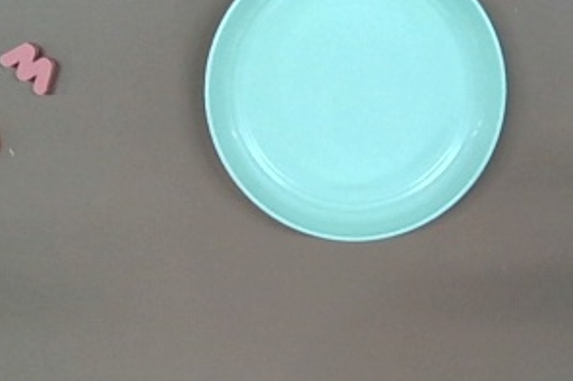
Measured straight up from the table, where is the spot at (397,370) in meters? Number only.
0.000
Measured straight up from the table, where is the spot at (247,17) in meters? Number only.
0.015
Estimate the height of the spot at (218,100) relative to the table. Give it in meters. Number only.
0.020
